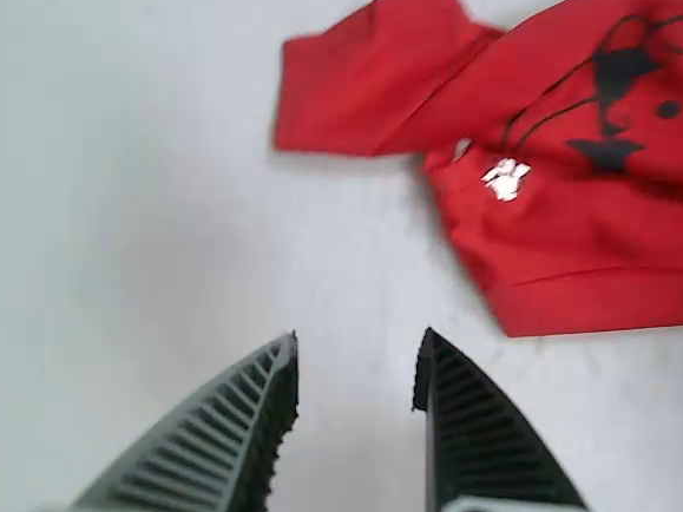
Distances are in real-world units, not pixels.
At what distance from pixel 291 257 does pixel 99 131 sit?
0.535 ft

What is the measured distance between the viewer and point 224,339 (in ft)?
1.015

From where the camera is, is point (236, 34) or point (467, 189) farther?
point (236, 34)

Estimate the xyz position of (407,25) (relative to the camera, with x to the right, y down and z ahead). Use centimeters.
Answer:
(3.6, -12.5, 29.0)

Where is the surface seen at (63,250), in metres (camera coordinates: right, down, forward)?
(-0.183, -0.003, 0.347)

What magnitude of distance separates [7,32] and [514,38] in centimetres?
35.6

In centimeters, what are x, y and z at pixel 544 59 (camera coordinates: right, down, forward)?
(9.7, -9.4, 25.9)

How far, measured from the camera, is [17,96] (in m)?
0.374

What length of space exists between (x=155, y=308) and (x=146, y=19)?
19.2cm

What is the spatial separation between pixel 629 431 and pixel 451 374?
0.184m

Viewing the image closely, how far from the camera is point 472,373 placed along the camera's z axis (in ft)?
0.369

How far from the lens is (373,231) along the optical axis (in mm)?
293

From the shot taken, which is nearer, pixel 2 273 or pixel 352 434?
pixel 352 434

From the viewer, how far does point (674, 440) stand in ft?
0.805

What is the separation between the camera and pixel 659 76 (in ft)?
0.825

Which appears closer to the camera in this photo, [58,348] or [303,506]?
[303,506]

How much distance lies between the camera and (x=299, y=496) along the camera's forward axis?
287mm

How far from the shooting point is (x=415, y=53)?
28.4cm

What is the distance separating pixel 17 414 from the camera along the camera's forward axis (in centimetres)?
34.2

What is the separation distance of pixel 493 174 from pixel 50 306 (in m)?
0.287

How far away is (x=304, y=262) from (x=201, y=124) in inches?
4.43
